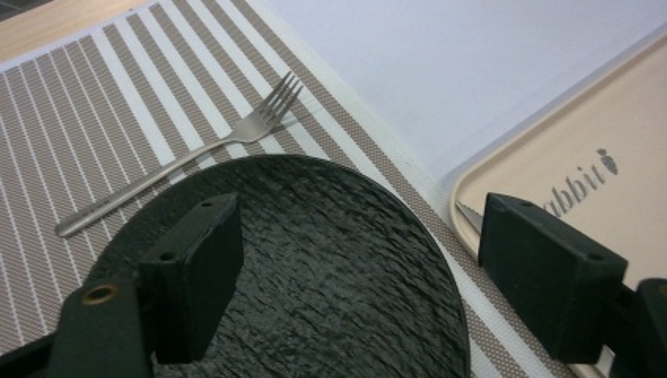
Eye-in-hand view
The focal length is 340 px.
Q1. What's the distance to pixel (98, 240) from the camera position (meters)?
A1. 0.225 meters.

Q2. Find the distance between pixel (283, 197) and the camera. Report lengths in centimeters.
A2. 21.5 centimeters.

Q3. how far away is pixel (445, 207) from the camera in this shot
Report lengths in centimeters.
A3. 22.7 centimeters.

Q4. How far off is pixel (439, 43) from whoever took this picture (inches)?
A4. 11.5 inches.

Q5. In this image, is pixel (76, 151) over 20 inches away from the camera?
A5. No.

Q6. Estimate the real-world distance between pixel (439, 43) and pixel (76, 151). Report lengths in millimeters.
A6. 303 millimeters.

